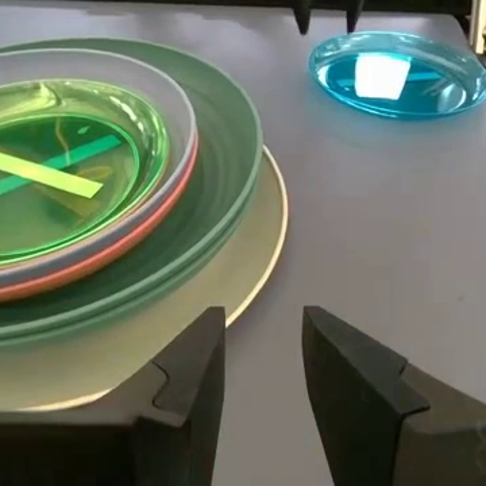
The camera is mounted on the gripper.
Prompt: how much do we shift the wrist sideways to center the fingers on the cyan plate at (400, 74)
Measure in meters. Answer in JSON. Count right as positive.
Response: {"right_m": 0.152}

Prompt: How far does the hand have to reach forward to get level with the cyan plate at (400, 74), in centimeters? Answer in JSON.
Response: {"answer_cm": 33.2}

